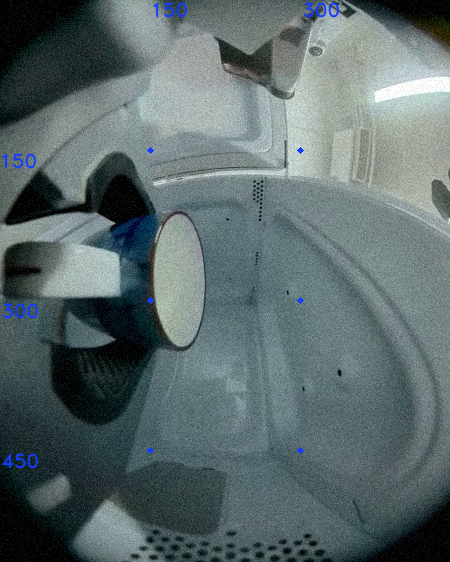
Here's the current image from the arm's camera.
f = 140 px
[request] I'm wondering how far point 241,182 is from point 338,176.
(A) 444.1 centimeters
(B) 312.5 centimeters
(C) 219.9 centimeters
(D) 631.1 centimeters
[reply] (B)
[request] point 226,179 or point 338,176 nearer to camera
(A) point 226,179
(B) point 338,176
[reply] (A)
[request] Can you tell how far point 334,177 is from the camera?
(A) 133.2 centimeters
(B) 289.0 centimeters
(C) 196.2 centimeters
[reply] (C)
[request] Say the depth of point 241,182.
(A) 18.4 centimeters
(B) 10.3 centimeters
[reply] (A)
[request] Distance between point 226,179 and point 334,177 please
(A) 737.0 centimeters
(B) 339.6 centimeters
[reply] (B)
